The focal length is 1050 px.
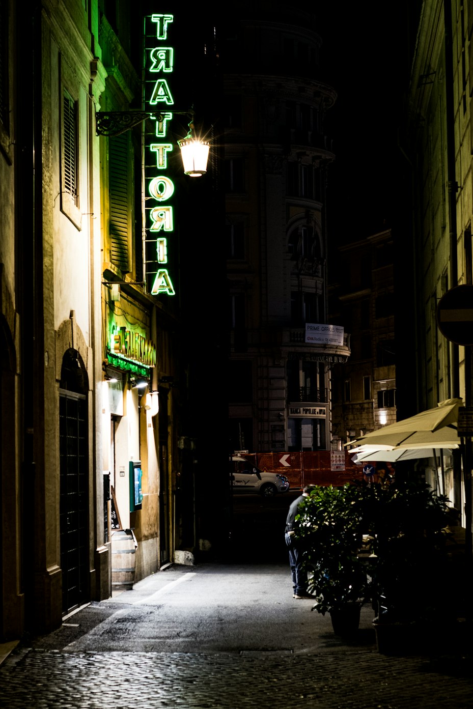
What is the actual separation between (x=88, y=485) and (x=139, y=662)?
16.4 feet

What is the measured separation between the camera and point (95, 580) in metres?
15.9

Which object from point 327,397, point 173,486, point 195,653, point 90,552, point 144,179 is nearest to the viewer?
point 195,653

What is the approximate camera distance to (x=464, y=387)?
16.8 m

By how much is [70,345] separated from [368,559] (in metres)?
4.95

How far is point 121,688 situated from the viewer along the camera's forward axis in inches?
382

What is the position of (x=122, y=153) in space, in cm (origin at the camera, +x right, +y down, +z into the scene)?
(-202, -356, 1867)

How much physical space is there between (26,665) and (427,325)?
55.6 feet

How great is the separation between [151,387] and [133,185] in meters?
4.27

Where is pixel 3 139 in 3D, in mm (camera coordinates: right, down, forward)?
(-2595, -2396, 11759)

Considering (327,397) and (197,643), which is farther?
(327,397)

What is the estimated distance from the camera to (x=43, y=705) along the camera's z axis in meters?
9.04

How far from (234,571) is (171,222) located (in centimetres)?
760

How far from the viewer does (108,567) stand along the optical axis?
1657 cm

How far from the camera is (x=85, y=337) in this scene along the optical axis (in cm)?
1582

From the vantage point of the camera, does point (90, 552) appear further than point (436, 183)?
No

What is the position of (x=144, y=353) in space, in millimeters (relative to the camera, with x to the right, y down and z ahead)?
(-1787, -20, 20567)

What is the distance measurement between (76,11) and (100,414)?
609 cm

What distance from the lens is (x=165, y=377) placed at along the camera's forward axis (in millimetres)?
22787

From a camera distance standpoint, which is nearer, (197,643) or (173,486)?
(197,643)

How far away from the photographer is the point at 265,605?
16269 mm

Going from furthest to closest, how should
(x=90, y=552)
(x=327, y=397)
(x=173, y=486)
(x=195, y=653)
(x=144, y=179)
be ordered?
(x=327, y=397) > (x=173, y=486) > (x=144, y=179) > (x=90, y=552) > (x=195, y=653)

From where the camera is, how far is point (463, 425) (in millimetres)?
11592
